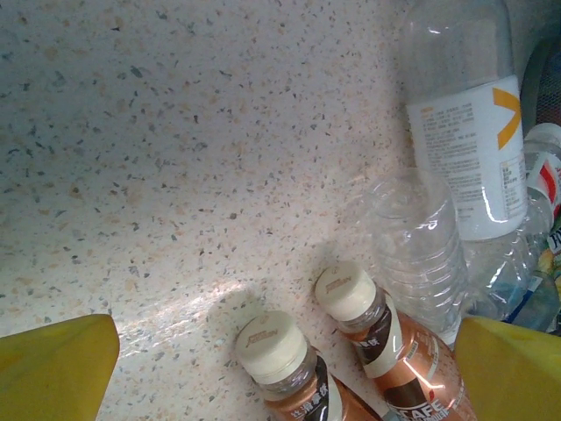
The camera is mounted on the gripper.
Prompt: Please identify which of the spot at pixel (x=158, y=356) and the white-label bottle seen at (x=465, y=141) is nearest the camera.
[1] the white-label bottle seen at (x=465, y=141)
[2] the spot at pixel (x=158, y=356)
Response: 2

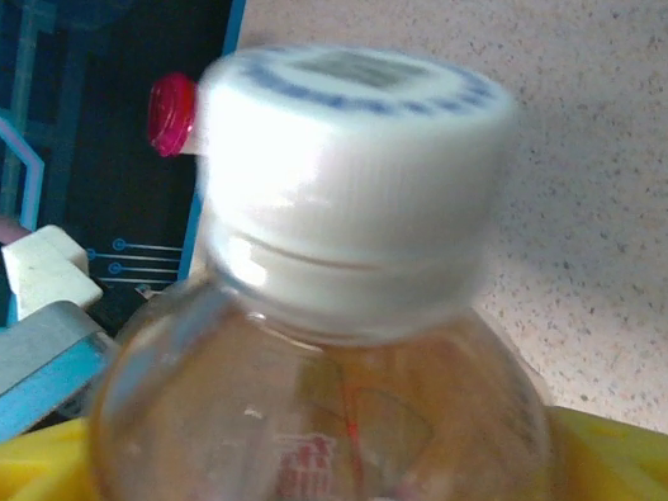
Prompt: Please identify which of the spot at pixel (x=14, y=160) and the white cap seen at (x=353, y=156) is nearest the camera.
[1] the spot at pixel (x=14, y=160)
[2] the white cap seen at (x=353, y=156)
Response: 2

